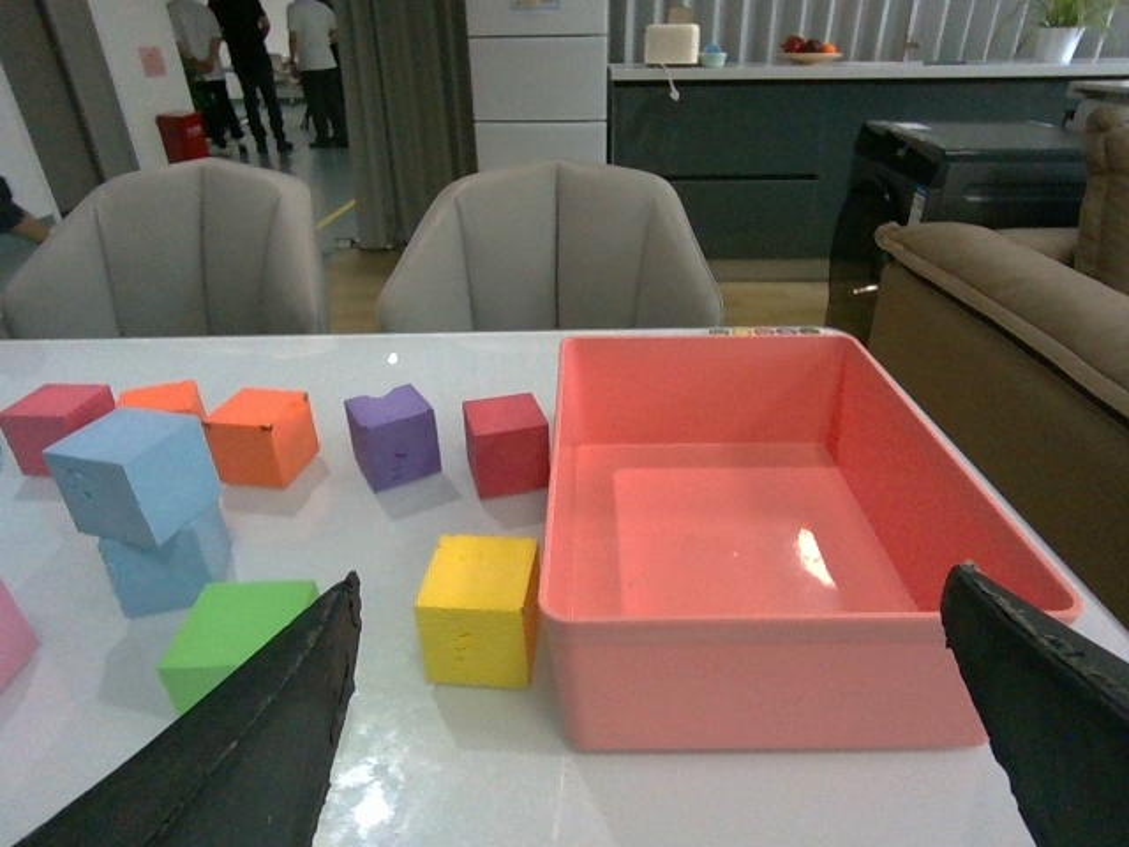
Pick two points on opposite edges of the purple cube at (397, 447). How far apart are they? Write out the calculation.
Physical size: about 7.5 cm
Edge pixels: (384, 395), (406, 482)
Size in the image = sqrt((406 - 384)^2 + (482 - 395)^2) = 90 px
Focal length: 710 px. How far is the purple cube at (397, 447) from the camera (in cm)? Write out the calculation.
Distance = focal length * physical size / size in the image = 710 * 7.5 / 90 = 59.2 cm
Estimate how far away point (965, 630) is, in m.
0.094
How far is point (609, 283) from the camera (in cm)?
104.9
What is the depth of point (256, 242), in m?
1.031
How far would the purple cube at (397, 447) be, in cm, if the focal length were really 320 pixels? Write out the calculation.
Distance = focal length * physical size / size in the image = 320 * 7.5 / 90 = 26.7 cm
